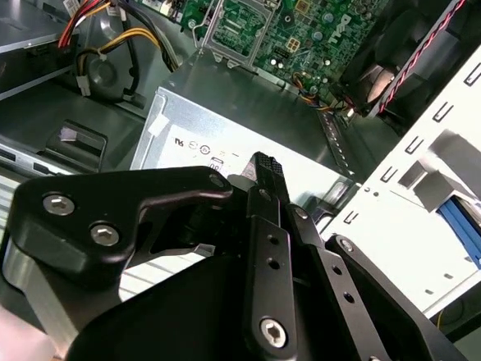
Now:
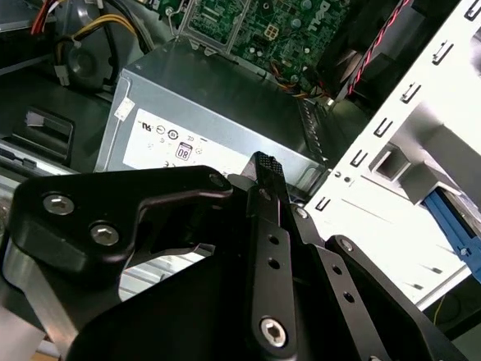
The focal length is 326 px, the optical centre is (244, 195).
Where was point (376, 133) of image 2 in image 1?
[407, 150]
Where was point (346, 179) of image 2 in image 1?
[375, 194]
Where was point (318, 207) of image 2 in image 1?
[346, 221]
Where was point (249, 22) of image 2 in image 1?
[270, 34]
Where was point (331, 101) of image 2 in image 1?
[351, 112]
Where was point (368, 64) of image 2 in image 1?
[401, 84]
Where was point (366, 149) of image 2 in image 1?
[396, 166]
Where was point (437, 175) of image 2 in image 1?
[453, 184]
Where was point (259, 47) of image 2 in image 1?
[280, 59]
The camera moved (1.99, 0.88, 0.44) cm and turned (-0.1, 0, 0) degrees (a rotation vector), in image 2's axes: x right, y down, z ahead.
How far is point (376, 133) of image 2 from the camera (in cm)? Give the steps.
In image 1: (407, 150)
Lens distortion: small
With the camera's turn undone = (407, 150) rotated by (0.1, 0, 0) degrees = (407, 149)
Disparity in x = 407 - 376 = 31 px
Pixels from centre = 407 - 244 = 163 px
Depth = (focal length * move right - pixels from centre * move ahead) / disparity = (326 * 1.99 - 163 * 0.44) / 31 = (648.74 - 71.72) / 31 = 577.02 / 31 = 18.6 cm
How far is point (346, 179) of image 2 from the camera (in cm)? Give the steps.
In image 1: (375, 194)
Lens distortion: small
With the camera's turn undone = (375, 194) rotated by (0.1, 0, 0) degrees = (375, 193)
Disparity in x = 375 - 346 = 29 px
Pixels from centre = 375 - 244 = 131 px
Depth = (focal length * move right - pixels from centre * move ahead) / disparity = (326 * 1.99 - 131 * 0.44) / 29 = (648.74 - 57.64) / 29 = 591.1 / 29 = 20.4 cm
